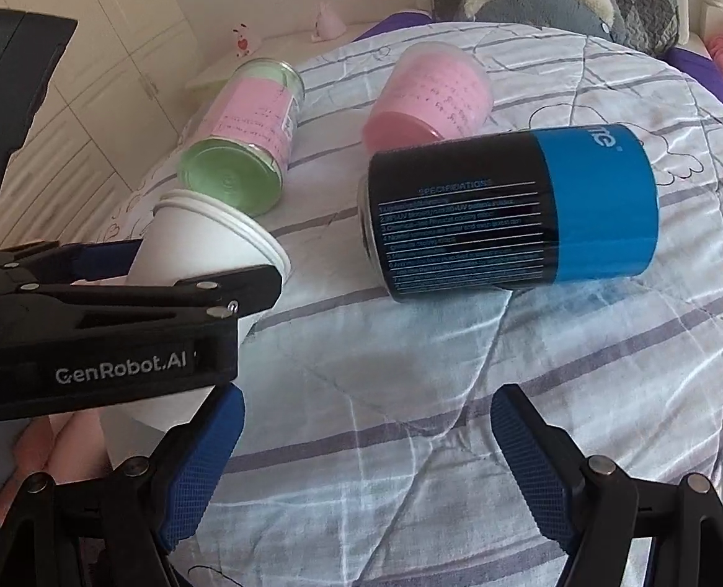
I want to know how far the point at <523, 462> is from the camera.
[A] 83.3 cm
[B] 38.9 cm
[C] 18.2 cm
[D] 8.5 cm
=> D
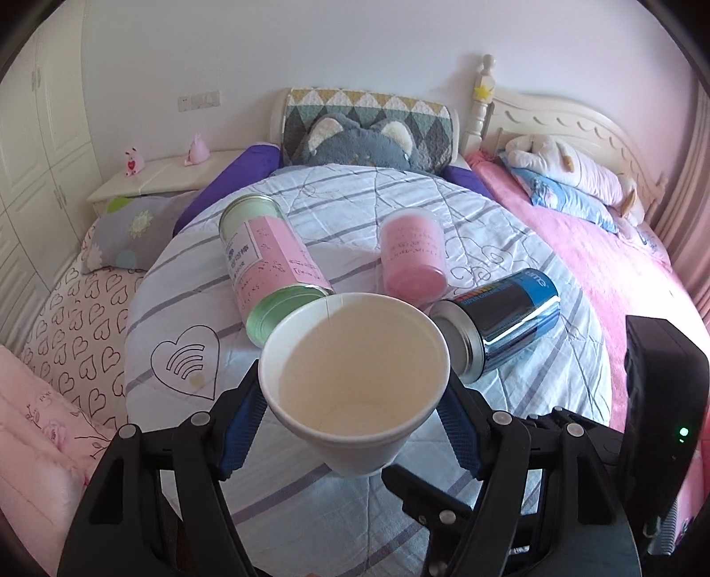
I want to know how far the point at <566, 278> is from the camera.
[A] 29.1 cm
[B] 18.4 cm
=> A
